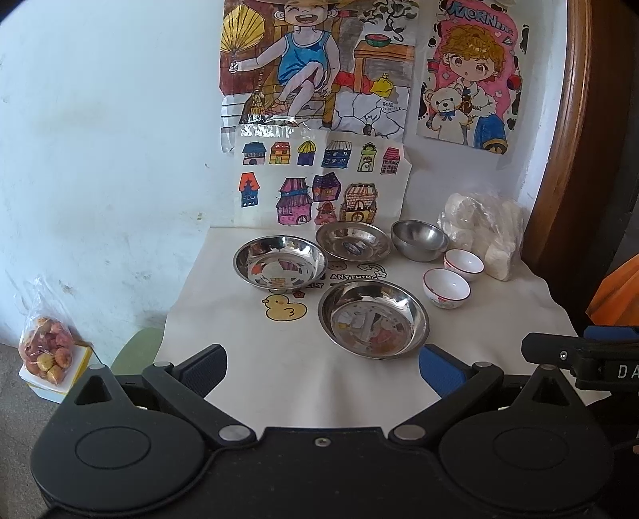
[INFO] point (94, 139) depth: 18.8 inches.
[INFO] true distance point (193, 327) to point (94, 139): 20.2 inches.
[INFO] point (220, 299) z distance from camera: 18.3 inches.
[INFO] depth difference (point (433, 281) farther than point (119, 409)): 18.3 inches.
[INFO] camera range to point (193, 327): 16.1 inches.
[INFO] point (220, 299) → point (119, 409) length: 16.6 inches.
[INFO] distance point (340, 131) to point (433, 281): 13.6 inches.
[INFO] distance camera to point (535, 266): 24.4 inches.
